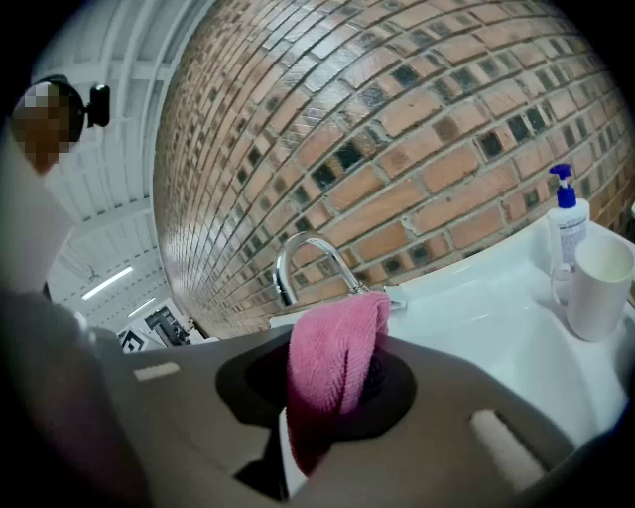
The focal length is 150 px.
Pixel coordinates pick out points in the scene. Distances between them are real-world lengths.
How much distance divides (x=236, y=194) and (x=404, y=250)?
0.50 metres

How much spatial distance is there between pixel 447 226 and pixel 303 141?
340 millimetres

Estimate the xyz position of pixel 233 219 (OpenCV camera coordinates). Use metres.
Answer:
(-0.309, -0.114, 0.490)

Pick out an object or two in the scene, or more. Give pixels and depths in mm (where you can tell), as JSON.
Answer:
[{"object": "cloth", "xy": [332, 347]}, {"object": "cup", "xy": [600, 287]}, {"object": "faucet", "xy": [284, 269], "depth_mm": 188}, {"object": "soap bottle", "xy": [567, 222]}]

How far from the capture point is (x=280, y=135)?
0.29m

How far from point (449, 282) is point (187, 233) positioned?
49.82 inches

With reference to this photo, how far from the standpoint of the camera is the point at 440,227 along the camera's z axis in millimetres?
237

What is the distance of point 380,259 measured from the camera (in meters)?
0.32

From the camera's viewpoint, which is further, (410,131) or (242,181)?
(242,181)

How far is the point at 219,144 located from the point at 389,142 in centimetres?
51.3

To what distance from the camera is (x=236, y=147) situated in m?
0.36

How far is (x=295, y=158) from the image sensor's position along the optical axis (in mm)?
305

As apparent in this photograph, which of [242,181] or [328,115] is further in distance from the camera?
[242,181]

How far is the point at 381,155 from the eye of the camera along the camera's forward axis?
23.4 cm

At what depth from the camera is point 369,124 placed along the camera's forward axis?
0.21m

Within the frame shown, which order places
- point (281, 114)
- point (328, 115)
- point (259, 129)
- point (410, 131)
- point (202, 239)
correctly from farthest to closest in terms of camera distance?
point (202, 239) → point (259, 129) → point (281, 114) → point (328, 115) → point (410, 131)

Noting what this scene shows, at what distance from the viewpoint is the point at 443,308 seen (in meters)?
0.22

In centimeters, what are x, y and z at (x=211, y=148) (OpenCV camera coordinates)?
(-38.6, -37.0, 40.4)
